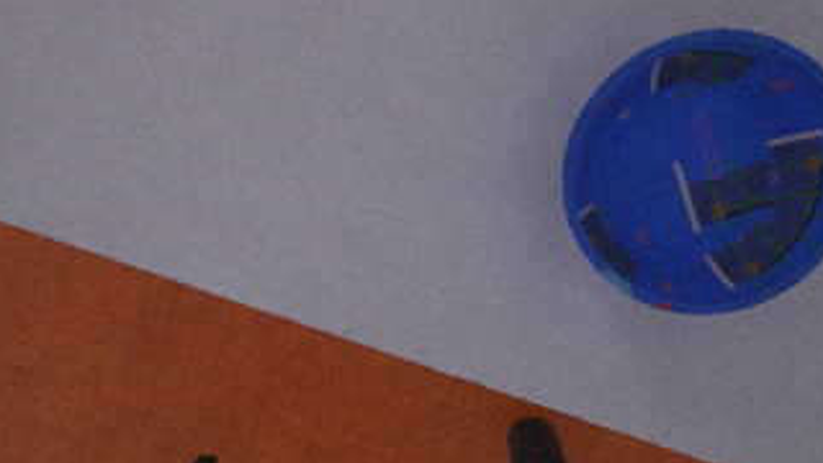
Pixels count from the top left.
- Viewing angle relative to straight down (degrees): 8
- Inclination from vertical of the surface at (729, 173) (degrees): 90
